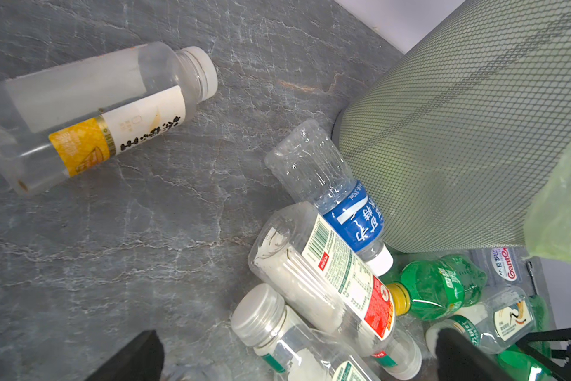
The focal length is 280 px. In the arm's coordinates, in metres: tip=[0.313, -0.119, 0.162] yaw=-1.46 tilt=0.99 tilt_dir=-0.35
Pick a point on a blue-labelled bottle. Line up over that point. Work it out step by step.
Blue-labelled bottle: pixel (305, 162)
Going straight down, the gripper lands at: (181, 326)
Gap right in the picture ~ 0.076 m
Gap up in the picture ~ 0.124 m
Picture right, in the arm's axes = (cos(yaw), sin(yaw)) = (cos(-1.46), sin(-1.46)) = (0.111, -0.994)
Picture up, in the arm's axes = (-sin(yaw), cos(yaw)) = (0.994, 0.111)
Move = gap right * picture right + gap up * picture up = 0.076 * (0.111, -0.994) + 0.124 * (0.994, 0.111) = (0.132, -0.062) m
New position = tip + move = (0.313, -0.119) + (0.132, -0.062) = (0.445, -0.181) m
Length of the move = sqrt(0.132**2 + (-0.062)**2) = 0.146 m
Lined up before the move (within 0.02 m)? 0.146 >= 0.02, so no
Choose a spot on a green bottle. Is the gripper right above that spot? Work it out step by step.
Green bottle: pixel (440, 284)
Going straight down, the gripper lands at: (181, 326)
Gap right in the picture ~ 0.255 m
Gap up in the picture ~ 0.034 m
Picture right, in the arm's axes = (cos(yaw), sin(yaw)) = (cos(-1.46), sin(-1.46)) = (0.111, -0.994)
Picture up, in the arm's axes = (-sin(yaw), cos(yaw)) = (0.994, 0.111)
Move = gap right * picture right + gap up * picture up = 0.255 * (0.111, -0.994) + 0.034 * (0.994, 0.111) = (0.062, -0.250) m
New position = tip + move = (0.313, -0.119) + (0.062, -0.250) = (0.375, -0.369) m
Length of the move = sqrt(0.062**2 + (-0.250)**2) = 0.258 m
Lined up (within 0.02 m)? 0.258 >= 0.02, so no
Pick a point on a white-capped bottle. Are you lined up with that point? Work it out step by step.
White-capped bottle: pixel (303, 259)
Going straight down, the gripper lands at: (181, 326)
Gap right in the picture ~ 0.060 m
Gap up in the picture ~ 0.043 m
Picture right, in the arm's axes = (cos(yaw), sin(yaw)) = (cos(-1.46), sin(-1.46)) = (0.111, -0.994)
Picture up, in the arm's axes = (-sin(yaw), cos(yaw)) = (0.994, 0.111)
Move = gap right * picture right + gap up * picture up = 0.060 * (0.111, -0.994) + 0.043 * (0.994, 0.111) = (0.049, -0.055) m
New position = tip + move = (0.313, -0.119) + (0.049, -0.055) = (0.362, -0.174) m
Length of the move = sqrt(0.049**2 + (-0.055)**2) = 0.074 m
Lined up (within 0.02 m)? 0.074 >= 0.02, so no
